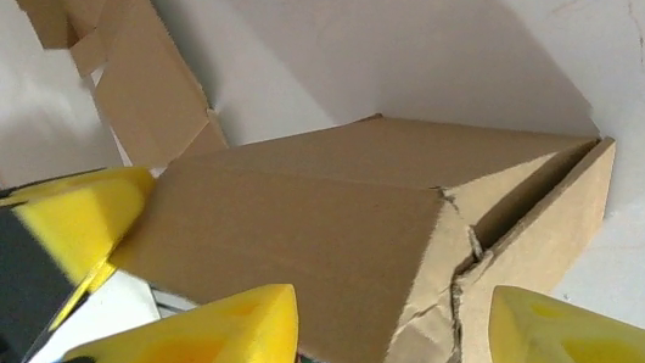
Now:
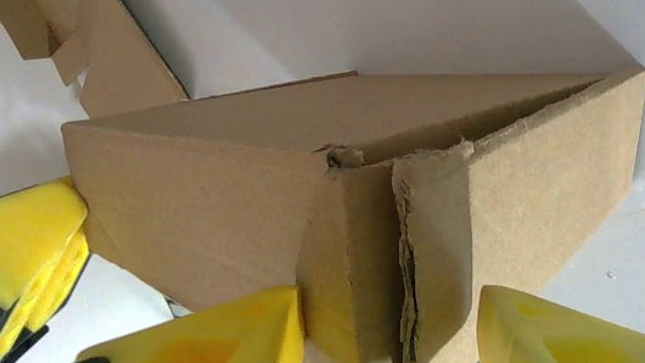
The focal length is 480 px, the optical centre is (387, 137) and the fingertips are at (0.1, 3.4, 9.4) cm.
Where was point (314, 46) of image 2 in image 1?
[341, 83]
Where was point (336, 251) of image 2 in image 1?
[409, 265]
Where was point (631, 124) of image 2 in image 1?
[602, 183]
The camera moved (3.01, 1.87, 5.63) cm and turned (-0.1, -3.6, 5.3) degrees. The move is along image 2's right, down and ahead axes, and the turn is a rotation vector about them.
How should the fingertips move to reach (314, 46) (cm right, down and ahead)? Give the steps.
Match in image 1: (341, 83)
Lens distortion: small
Corrected for the turn = (341, 83) rotated by (0.1, 3.6, -5.3) degrees = (366, 85)
Shift in x = 366 - 314 = 52 px
Pixels from centre = 366 - 387 = -21 px
Depth = (focal length × move right - pixels from centre × move ahead) / shift = (480 × 3.01 - (-21) × 5.63) / 52 = (1444.8 - (-118.23)) / 52 = 1563.03 / 52 = 30.1 cm
Right of the camera = (x - centre x) × depth / focal length = (314 - 387) × 30.1 / 480 = -4.6 cm
Down from the camera = (y - centre y) × depth / focal length = (46 - 137) × 30.1 / 480 = -5.7 cm
Offset = (right, down, depth) - fingertips = (-4.6, -5.7, 30.1) - (0.1, 3.4, 9.4) = (-4.7, -9.1, 20.7) cm
Would closing now pinch that exact spot? no
